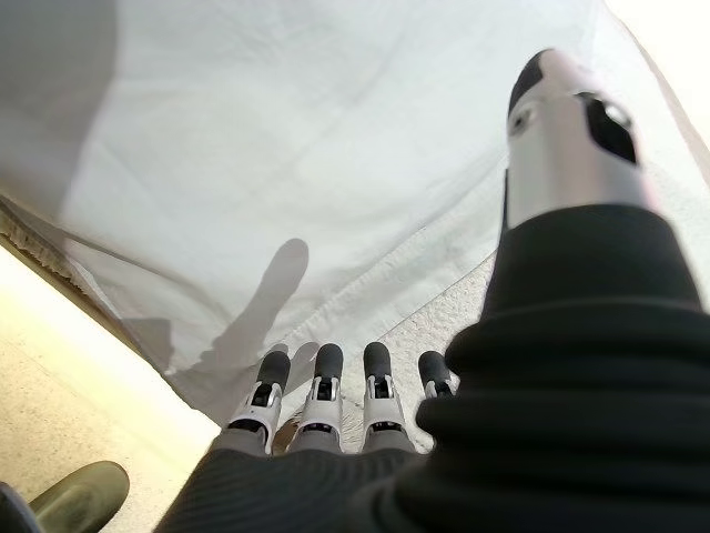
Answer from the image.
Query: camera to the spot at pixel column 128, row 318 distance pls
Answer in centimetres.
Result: 21.7 cm
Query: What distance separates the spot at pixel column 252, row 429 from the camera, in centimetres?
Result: 11.3 cm
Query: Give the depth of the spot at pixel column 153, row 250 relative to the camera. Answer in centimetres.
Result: 20.6 cm
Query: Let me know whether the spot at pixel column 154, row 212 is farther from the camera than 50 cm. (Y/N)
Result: N
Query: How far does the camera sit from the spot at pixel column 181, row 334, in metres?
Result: 0.223 m
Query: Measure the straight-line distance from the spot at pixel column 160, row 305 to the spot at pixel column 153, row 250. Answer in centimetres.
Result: 3.7 cm
